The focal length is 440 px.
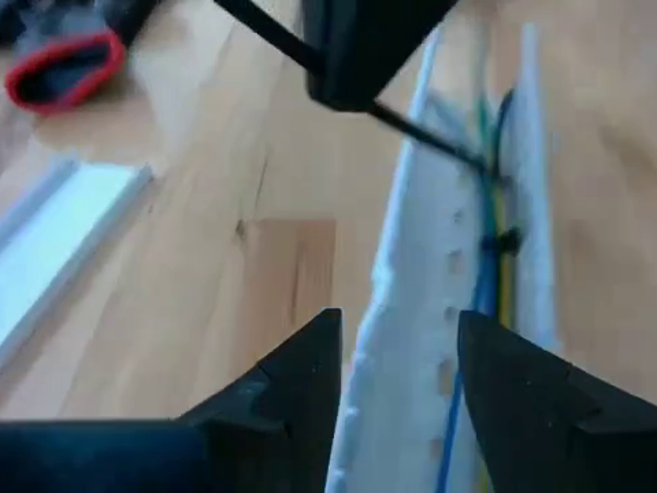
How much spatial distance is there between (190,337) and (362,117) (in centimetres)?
16.0

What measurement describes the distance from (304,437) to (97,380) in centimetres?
13.9

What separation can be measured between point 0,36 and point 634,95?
1.480ft

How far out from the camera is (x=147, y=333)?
0.607 feet

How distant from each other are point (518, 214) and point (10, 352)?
22.5cm

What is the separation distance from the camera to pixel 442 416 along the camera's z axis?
148mm

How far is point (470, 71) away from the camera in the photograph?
0.285 meters

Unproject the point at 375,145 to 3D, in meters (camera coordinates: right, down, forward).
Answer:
(0.027, -0.056, 0.246)

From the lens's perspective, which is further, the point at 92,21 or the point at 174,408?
the point at 92,21

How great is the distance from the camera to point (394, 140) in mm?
247

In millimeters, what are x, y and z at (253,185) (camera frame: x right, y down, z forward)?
(-38, -32, 234)

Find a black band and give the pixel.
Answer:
(507,245)

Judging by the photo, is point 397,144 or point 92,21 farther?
point 92,21

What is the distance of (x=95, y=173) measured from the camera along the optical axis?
25.0 centimetres

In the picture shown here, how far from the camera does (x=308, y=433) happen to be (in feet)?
0.224

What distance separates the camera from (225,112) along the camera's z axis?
0.915 feet

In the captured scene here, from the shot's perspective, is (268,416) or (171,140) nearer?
(268,416)

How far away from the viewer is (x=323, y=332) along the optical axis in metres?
0.090

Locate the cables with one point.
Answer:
(482, 167)
